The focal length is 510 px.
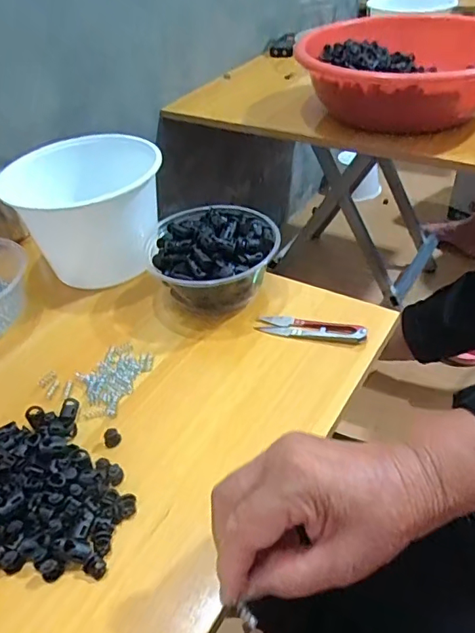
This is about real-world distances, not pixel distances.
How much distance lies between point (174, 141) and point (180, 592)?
106.3 centimetres

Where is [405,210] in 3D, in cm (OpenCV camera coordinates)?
(41.6, -26.3, 126.3)

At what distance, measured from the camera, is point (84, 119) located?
0.914m

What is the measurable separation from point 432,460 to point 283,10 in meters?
1.108

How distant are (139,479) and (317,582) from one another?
16.3 centimetres

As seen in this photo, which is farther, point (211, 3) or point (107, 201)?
point (211, 3)

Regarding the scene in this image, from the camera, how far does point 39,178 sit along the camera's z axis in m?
0.518

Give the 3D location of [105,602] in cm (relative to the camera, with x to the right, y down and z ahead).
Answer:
(-8.1, 17.6, 31.3)

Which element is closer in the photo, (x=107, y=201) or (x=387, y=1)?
(x=107, y=201)

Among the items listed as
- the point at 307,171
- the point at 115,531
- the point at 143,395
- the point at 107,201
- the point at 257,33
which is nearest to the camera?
the point at 115,531

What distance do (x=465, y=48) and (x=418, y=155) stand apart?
0.427 metres

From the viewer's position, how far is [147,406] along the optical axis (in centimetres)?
42.5

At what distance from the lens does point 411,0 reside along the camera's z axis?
0.982 m

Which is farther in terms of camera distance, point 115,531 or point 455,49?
point 455,49

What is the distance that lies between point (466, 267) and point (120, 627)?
137.7 centimetres

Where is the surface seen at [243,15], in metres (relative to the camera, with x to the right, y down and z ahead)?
(0.013, -0.638, 1.075)

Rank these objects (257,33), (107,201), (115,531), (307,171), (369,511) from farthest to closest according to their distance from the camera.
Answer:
(307,171) > (257,33) > (107,201) > (115,531) > (369,511)

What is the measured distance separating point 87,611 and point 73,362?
218 millimetres

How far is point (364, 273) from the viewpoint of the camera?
136.1 centimetres

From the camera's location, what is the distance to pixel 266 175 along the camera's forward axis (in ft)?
4.474

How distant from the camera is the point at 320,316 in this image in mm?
494

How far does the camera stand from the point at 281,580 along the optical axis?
0.857 feet

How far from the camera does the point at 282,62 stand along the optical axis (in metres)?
1.093
